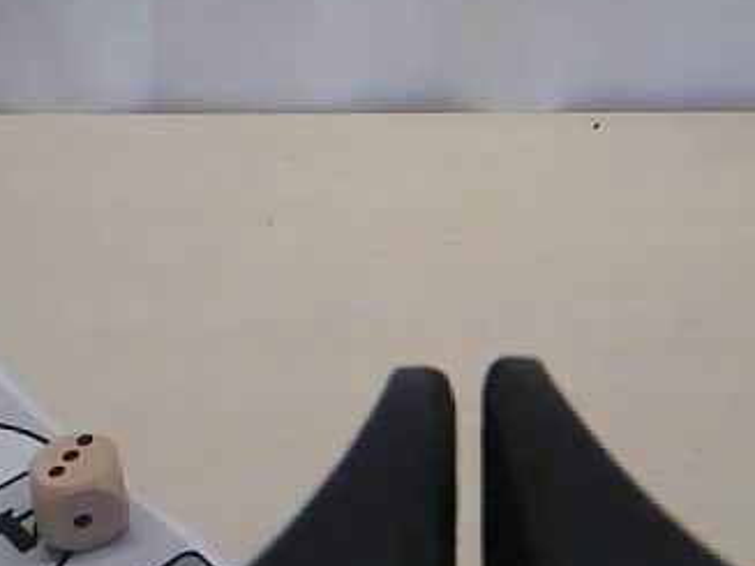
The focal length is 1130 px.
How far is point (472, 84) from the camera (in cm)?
71.8
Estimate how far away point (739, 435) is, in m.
0.451
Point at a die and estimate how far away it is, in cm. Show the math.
Position in the image: (81, 490)
Endpoints: (71, 438), (87, 550)
Apparent size = √((87 - 71)² + (550 - 438)²) = 113 px
True size ≈ 3.8 cm
Depth = focal length × true size / apparent size = 1130 × 3.8 / 113 = 38.0 cm
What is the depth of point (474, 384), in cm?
47.7
